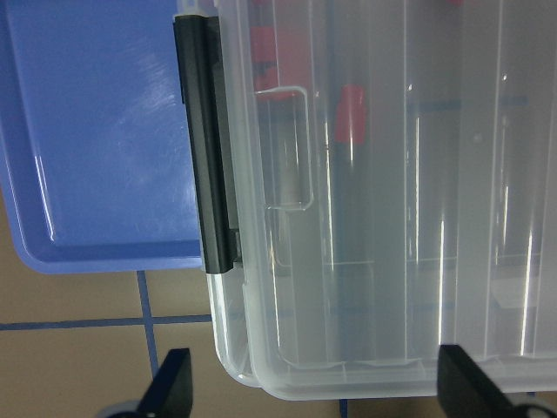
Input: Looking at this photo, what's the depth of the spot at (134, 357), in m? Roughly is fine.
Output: roughly 0.52 m
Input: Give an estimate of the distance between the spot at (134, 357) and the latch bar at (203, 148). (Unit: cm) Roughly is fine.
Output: roughly 36 cm
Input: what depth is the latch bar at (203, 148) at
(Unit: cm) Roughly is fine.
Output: roughly 27 cm
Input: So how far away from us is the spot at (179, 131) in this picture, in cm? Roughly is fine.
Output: roughly 44 cm
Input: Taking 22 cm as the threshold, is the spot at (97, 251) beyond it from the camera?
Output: yes
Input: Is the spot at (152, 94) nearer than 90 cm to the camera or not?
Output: yes
